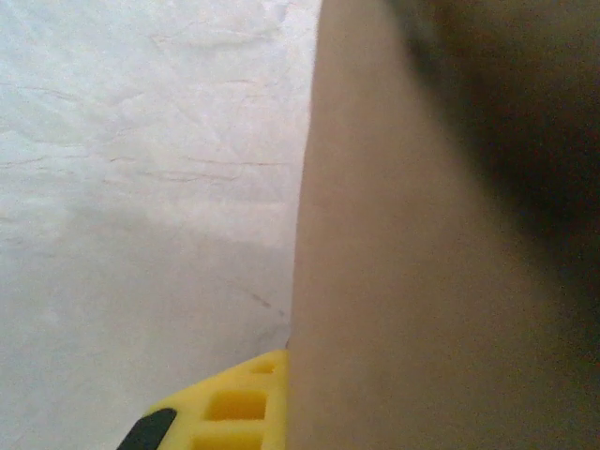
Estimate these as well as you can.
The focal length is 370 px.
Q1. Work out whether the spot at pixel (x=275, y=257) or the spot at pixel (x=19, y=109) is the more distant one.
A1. the spot at pixel (x=275, y=257)

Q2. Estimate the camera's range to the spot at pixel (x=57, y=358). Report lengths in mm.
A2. around 109 mm

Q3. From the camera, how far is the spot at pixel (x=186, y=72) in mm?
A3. around 143 mm

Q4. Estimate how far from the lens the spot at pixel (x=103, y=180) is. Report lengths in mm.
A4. around 121 mm

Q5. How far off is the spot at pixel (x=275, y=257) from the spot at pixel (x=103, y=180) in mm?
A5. around 72 mm

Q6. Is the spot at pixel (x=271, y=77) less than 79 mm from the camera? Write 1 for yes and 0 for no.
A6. 0

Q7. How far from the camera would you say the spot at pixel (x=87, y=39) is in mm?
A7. around 123 mm

